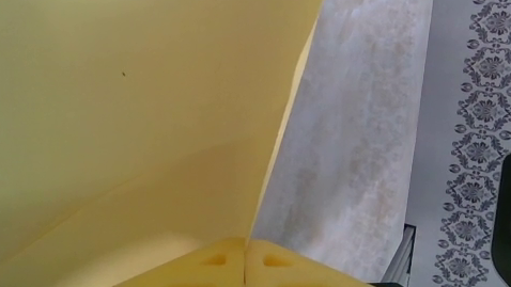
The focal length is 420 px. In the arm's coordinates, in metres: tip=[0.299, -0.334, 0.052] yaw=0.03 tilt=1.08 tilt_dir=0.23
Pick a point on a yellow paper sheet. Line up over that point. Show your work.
Yellow paper sheet: pixel (114, 1)
Spot straight below the gripper: (122, 217)
Error right in the picture ≈ 0.003 m
Error up in the picture ≈ 0.056 m
Picture right, in the arm's axes = (cos(yaw), sin(yaw)) = (cos(0.03), sin(0.03)) = (1.000, 0.030)
Picture up, in the arm's axes = (-sin(yaw), cos(yaw)) = (-0.030, 1.000)
Move = error right * picture right + error up * picture up = 0.003 * (1.000, 0.030) + 0.056 * (-0.030, 1.000) = (0.001, 0.056) m
Goal = tip + move = (0.299, -0.334) + (0.001, 0.056) = (0.300, -0.278) m
Distance to move = sqrt(0.001^2 + 0.056^2) = 0.056 m
Lined up before the move (within 0.02 m)? 0.056 >= 0.02, so no
